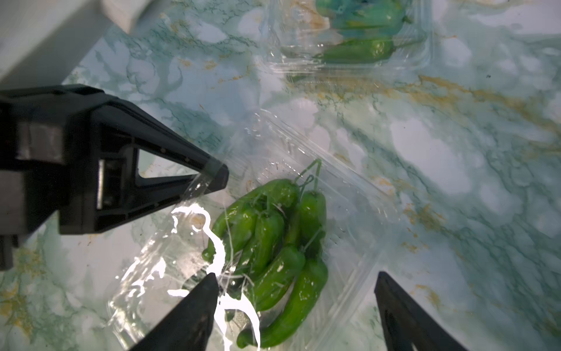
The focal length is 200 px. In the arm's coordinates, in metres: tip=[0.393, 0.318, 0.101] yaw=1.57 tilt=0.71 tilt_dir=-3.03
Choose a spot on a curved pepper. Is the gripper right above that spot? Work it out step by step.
Curved pepper: pixel (312, 278)
Where the gripper would land: (298, 262)
Error right in the picture ≈ 0.010 m
Error up in the picture ≈ -0.012 m
Picture right, in the arm's axes = (cos(yaw), sin(yaw)) = (cos(1.57), sin(1.57)) = (0.001, 1.000)
Picture up, in the arm's axes = (-sin(yaw), cos(yaw)) = (-1.000, 0.001)
Move = error right · picture right + error up · picture up = 0.010 · (0.001, 1.000) + (-0.012) · (-1.000, 0.001) = (0.012, 0.010) m
Goal = tip + move = (0.393, 0.318) + (0.012, 0.010) = (0.405, 0.328) m
Distance to move = √(0.012² + 0.010²) = 0.016 m
Lined up (within 0.02 m)? 0.016 < 0.02, so yes
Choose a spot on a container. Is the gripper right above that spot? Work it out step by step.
Container: pixel (266, 152)
Where the gripper would land: (298, 262)
Error right in the picture ≈ -0.036 m
Error up in the picture ≈ 0.093 m
Picture right, in the arm's axes = (cos(yaw), sin(yaw)) = (cos(1.57), sin(1.57)) = (0.001, 1.000)
Picture up, in the arm's axes = (-sin(yaw), cos(yaw)) = (-1.000, 0.001)
Move = error right · picture right + error up · picture up = -0.036 · (0.001, 1.000) + 0.093 · (-1.000, 0.001) = (-0.093, -0.036) m
Goal = tip + move = (0.393, 0.318) + (-0.093, -0.036) = (0.300, 0.282) m
Distance to move = √((-0.093)² + (-0.036)²) = 0.100 m
Lined up (within 0.02 m)? 0.100 ≥ 0.02, so no
